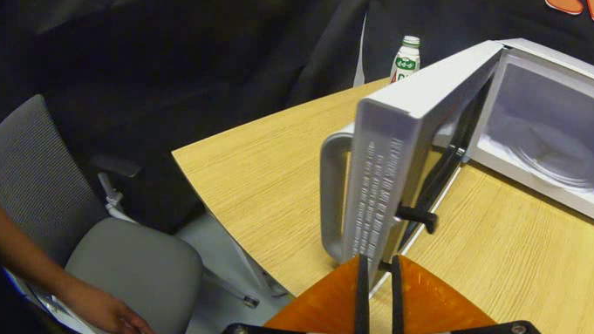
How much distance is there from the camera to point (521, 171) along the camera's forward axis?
366 millimetres

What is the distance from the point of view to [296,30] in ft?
2.904

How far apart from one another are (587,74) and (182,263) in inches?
33.92

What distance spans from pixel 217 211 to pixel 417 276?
325 millimetres

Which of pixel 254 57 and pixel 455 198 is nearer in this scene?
pixel 455 198

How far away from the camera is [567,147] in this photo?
371 mm

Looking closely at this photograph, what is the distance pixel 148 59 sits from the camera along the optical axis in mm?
677

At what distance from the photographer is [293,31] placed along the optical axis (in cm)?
88.2

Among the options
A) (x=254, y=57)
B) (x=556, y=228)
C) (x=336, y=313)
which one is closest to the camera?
(x=336, y=313)

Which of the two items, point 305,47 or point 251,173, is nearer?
point 251,173

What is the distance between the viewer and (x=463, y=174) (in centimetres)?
41.9

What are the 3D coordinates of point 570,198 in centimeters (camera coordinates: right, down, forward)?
(43.3, 7.5, 30.3)

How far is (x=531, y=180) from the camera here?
35.6cm

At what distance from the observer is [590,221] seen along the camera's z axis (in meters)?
0.273

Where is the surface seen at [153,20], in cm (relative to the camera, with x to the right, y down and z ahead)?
(-42.5, -41.7, 60.2)

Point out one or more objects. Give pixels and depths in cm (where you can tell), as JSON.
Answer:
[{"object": "grey office chair", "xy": [98, 246]}, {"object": "wooden table", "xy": [525, 255], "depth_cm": 27.9}]

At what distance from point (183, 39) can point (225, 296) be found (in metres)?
1.009

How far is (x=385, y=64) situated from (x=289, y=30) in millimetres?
432
